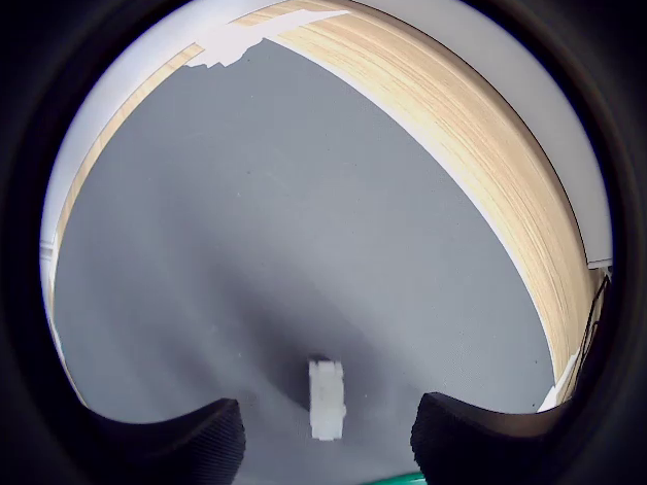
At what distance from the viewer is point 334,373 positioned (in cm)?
9.6

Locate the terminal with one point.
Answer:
(326,400)

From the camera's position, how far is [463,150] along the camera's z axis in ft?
0.376

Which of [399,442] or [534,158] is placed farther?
[534,158]

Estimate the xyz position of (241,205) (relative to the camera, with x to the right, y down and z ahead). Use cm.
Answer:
(-3.1, -1.4, 10.9)

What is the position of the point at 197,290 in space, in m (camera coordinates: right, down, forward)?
(-0.050, 0.019, 0.104)

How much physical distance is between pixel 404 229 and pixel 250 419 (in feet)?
0.332

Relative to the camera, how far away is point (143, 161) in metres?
0.112

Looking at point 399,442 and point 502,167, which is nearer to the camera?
point 399,442

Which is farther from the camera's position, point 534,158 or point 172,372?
point 534,158

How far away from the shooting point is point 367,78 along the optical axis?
0.391ft

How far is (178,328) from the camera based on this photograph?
0.101 meters

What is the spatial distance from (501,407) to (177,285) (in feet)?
0.574

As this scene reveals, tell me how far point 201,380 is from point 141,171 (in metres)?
0.104

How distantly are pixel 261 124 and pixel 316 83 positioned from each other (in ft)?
0.113

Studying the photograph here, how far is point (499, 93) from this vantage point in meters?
0.123

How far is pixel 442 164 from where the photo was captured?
113mm

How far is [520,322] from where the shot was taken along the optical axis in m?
0.103
